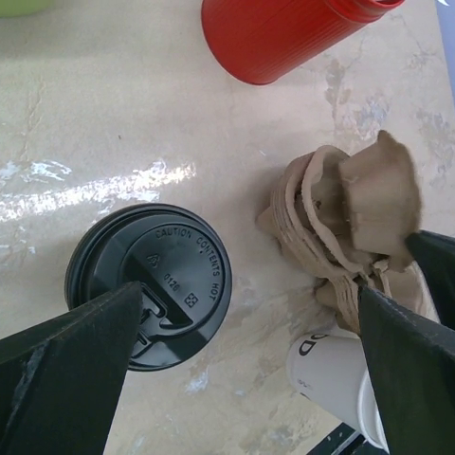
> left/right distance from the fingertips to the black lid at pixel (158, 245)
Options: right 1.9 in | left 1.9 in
left 1.9 in
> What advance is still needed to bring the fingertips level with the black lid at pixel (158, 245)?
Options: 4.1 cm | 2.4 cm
4.1 cm
